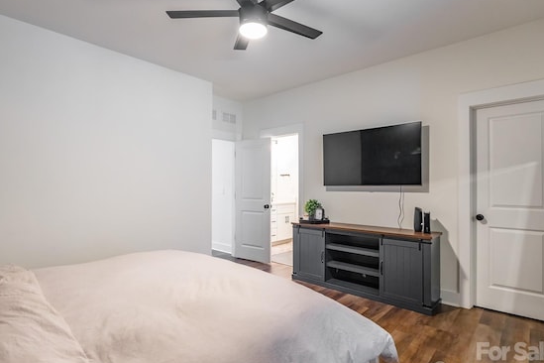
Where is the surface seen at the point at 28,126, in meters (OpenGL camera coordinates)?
(-2.16, 0.49, -2.57)

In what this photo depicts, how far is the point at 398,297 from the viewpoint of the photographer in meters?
3.05

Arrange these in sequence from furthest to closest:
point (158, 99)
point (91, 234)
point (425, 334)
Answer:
1. point (158, 99)
2. point (91, 234)
3. point (425, 334)

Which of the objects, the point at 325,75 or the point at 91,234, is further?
the point at 325,75

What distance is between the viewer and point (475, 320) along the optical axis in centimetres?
274

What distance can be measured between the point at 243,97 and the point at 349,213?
2.55 m

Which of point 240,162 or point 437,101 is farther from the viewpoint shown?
point 240,162

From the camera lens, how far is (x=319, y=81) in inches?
165

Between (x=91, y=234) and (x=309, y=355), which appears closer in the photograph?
(x=309, y=355)

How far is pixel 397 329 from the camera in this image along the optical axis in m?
2.55

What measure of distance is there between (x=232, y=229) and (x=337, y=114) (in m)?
2.63

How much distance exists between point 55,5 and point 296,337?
300 cm

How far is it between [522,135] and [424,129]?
0.83 metres

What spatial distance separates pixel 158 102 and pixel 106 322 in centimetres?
295

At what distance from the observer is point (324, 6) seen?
8.00ft

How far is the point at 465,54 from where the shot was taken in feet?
10.2

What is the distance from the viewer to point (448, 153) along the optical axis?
125 inches

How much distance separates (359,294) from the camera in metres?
3.34

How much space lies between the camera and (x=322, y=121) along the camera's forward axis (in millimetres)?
4168

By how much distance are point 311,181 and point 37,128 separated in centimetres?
319

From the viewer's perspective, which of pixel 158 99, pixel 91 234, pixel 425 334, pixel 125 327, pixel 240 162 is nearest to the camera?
pixel 125 327

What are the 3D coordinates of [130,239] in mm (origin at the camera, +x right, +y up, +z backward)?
(-1570, -643, -3210)

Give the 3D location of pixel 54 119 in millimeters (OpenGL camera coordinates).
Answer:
(-2037, 576, -2713)
